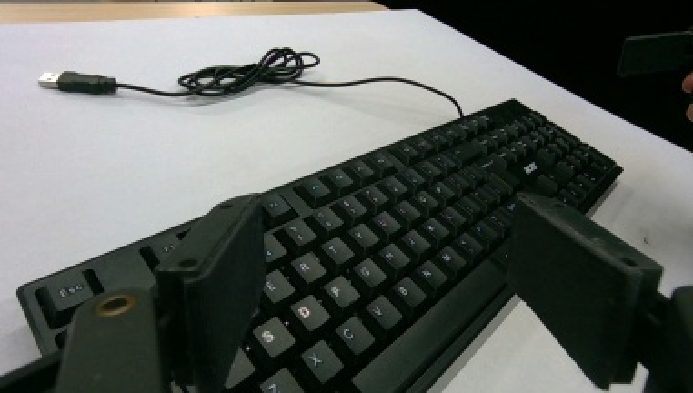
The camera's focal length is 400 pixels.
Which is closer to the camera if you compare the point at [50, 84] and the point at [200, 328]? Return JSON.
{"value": "point at [200, 328]"}

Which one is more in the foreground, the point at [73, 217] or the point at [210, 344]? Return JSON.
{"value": "point at [210, 344]"}

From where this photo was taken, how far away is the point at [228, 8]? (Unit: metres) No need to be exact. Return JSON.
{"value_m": 0.49}

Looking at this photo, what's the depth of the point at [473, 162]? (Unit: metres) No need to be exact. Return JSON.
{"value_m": 0.30}

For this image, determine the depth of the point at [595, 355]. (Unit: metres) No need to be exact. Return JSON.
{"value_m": 0.07}

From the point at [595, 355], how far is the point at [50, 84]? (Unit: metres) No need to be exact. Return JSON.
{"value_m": 0.33}

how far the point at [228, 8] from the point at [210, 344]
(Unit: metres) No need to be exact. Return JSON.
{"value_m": 0.51}

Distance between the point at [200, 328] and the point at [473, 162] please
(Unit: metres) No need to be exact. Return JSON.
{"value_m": 0.27}

